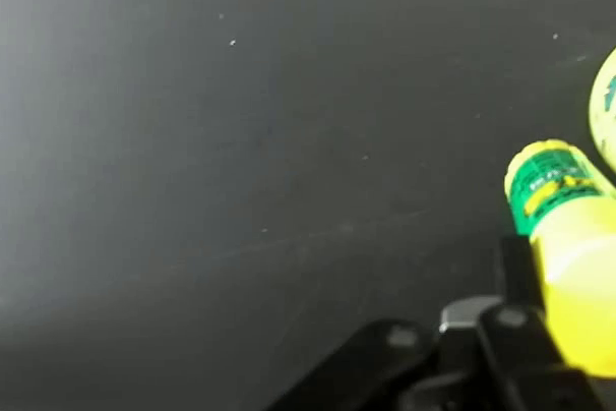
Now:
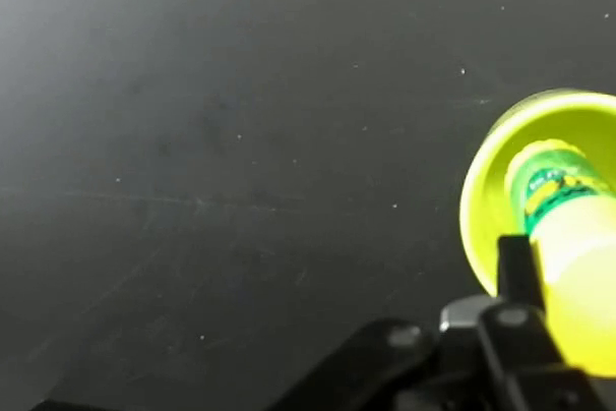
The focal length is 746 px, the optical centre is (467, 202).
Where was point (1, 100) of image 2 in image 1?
[135, 188]
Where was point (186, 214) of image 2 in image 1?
[335, 241]
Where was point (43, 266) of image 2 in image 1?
[216, 327]
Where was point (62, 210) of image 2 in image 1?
[220, 271]
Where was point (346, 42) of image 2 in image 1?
[440, 40]
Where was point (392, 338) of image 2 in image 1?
on the gripper
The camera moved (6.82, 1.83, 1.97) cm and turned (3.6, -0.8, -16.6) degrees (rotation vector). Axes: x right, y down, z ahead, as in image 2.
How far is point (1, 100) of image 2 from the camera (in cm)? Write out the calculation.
Same point in image 1: (135, 188)
Lens distortion: small
Without the rotation = (135, 188) rotated by (-3.6, 0.8, 16.6) degrees = (159, 142)
Shift in x = 159 - 1 = 158 px
Pixels from centre = 159 - 467 = -308 px
Depth = (focal length × move right - pixels from centre × move ahead) / shift = (746 × 6.82 - (-308) × 1.97) / 158 = (5087.72 - (-606.76)) / 158 = 5694.48 / 158 = 36.0 cm
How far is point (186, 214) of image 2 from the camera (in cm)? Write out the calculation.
Same point in image 1: (335, 241)
Lens distortion: small
Without the rotation = (335, 241) rotated by (-3.6, 0.8, 16.6) degrees = (333, 249)
Shift in x = 333 - 186 = 147 px
Pixels from centre = 333 - 467 = -134 px
Depth = (focal length × move right - pixels from centre × move ahead) / shift = (746 × 6.82 - (-134) × 1.97) / 147 = (5087.72 - (-263.98)) / 147 = 5351.7 / 147 = 36.4 cm
